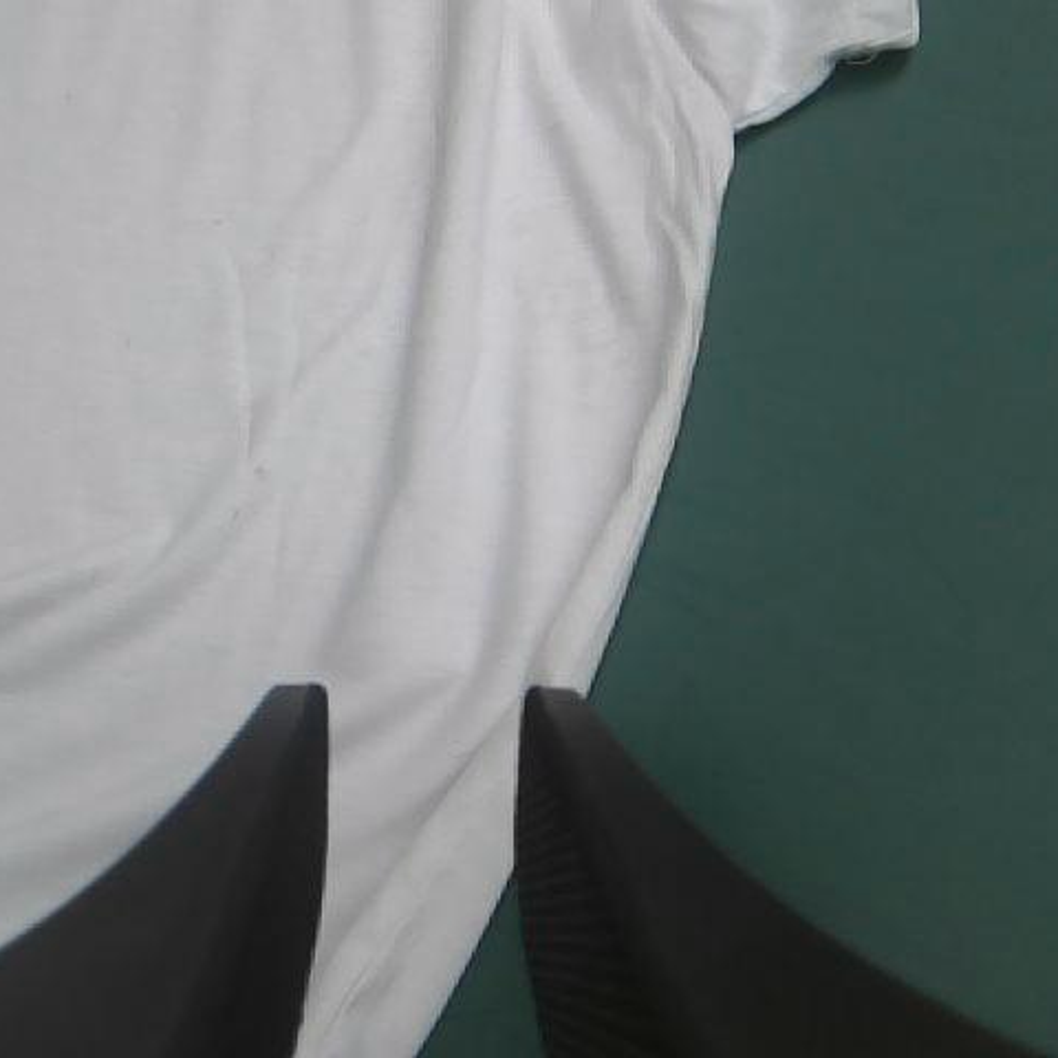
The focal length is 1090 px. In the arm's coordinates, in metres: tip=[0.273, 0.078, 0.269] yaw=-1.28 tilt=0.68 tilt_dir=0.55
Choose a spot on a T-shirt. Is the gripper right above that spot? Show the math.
T-shirt: at (184, 353)
Where the gripper would land: (548, 789)
Error right in the picture ~ -0.116 m
Error up in the picture ~ 0.136 m
Picture right, in the arm's axes = (cos(yaw), sin(yaw)) = (cos(-1.28), sin(-1.28)) = (0.287, -0.958)
Picture up, in the arm's axes = (-sin(yaw), cos(yaw)) = (0.958, 0.287)
Move = error right * picture right + error up * picture up = -0.116 * (0.287, -0.958) + 0.136 * (0.958, 0.287) = (0.097, 0.150) m
Target = tip + move = (0.273, 0.078) + (0.097, 0.150) = (0.370, 0.228) m
Distance to move = sqrt(0.097**2 + 0.150**2) = 0.179 m
Lined up (within 0.02 m)? 0.179 >= 0.02, so no
